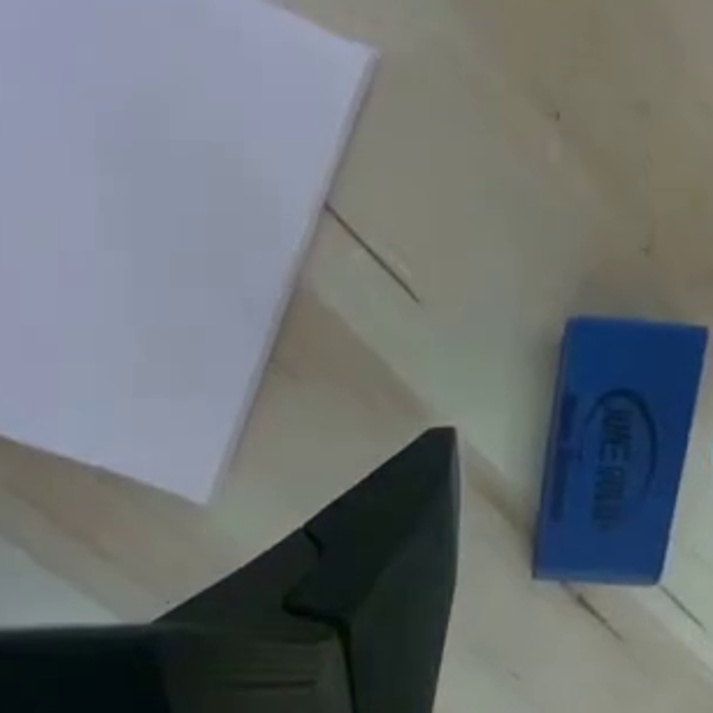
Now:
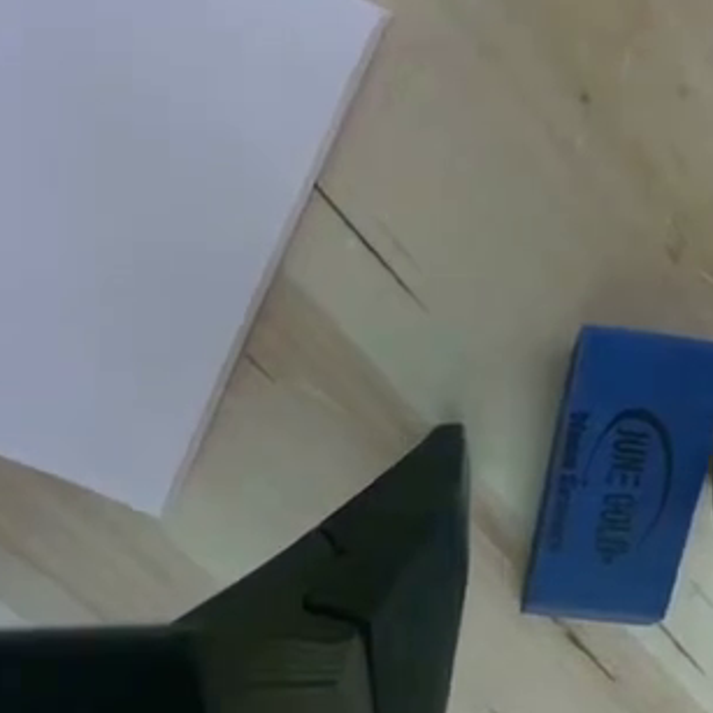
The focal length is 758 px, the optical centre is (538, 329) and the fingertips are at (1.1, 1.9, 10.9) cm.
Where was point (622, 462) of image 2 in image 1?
[611, 437]
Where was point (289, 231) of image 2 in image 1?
[304, 247]
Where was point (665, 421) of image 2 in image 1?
[647, 399]
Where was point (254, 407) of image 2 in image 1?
[284, 405]
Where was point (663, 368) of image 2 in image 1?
[642, 351]
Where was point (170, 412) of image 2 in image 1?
[213, 412]
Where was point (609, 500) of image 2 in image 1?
[603, 472]
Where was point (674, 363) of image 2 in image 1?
[652, 346]
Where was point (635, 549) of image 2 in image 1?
[628, 515]
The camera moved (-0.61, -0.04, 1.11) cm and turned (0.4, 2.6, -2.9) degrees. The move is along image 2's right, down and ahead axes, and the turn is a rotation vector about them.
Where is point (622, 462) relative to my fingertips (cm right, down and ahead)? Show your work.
Same point in image 1: (611, 437)
Lens distortion: small
Without the rotation = (611, 437) rotated by (-0.4, -2.6, 2.9) degrees = (571, 445)
Disparity in x = 571 - 622 = -51 px
Pixels from centre = 571 - 538 = 33 px
Depth = (focal length * move right - pixels from centre * move ahead) / disparity = (758 * (-0.61) - 33 * 1.11) / (-51) = (-462.38 - 36.63) / (-51) = -499.01 / (-51) = 9.8 cm
Right of the camera = (x - centre x) * depth / focal length = (622 - 538) * 9.8 / 758 = 1.1 cm
Down from the camera = (y - centre y) * depth / focal length = (462 - 329) * 9.8 / 758 = 1.7 cm
Offset = (right, down, depth) - fingertips = (1.1, 1.7, 9.8) - (1.1, 1.9, 10.9) = (0.0, -0.2, -1.1) cm
Is that point where the fingertips would close? yes
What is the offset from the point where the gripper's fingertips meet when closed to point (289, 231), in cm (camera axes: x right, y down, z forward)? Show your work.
Same point in image 1: (304, 247)
Lens distortion: small
Without the rotation = (304, 247) rotated by (-0.4, -2.6, 2.9) degrees = (270, 238)
Disparity in x = 270 - 289 = -19 px
Pixels from centre = 270 - 538 = -268 px
Depth = (focal length * move right - pixels from centre * move ahead) / disparity = (758 * (-0.61) - (-268) * 1.11) / (-19) = (-462.38 - (-297.48)) / (-19) = -164.9 / (-19) = 8.7 cm
Right of the camera = (x - centre x) * depth / focal length = (289 - 538) * 8.7 / 758 = -2.9 cm
Down from the camera = (y - centre y) * depth / focal length = (231 - 329) * 8.7 / 758 = -1.1 cm
Offset = (right, down, depth) - fingertips = (-2.9, -1.1, 8.7) - (1.1, 1.9, 10.9) = (-4.0, -3.0, -2.2) cm
Is that point where the fingertips would close? no
